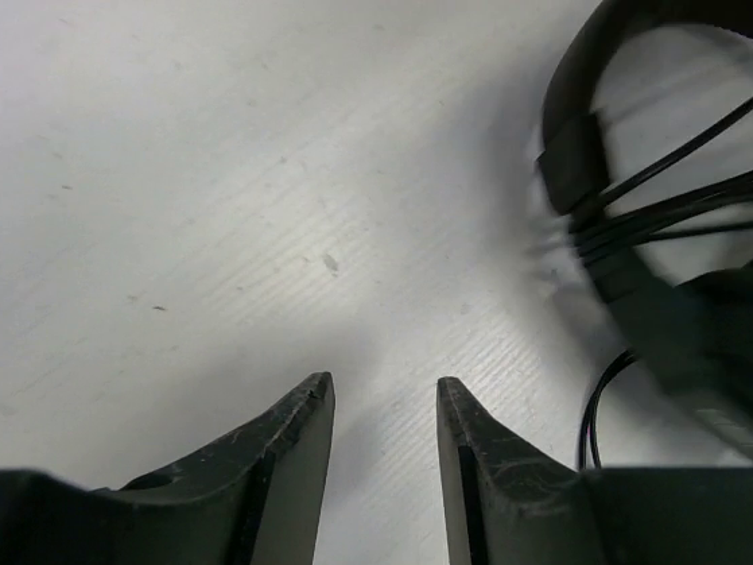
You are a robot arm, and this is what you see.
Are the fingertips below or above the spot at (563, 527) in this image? above
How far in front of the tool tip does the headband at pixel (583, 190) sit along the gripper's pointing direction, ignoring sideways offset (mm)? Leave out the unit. 64
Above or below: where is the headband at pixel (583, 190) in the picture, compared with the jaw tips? above
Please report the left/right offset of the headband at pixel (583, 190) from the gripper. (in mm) 65 right
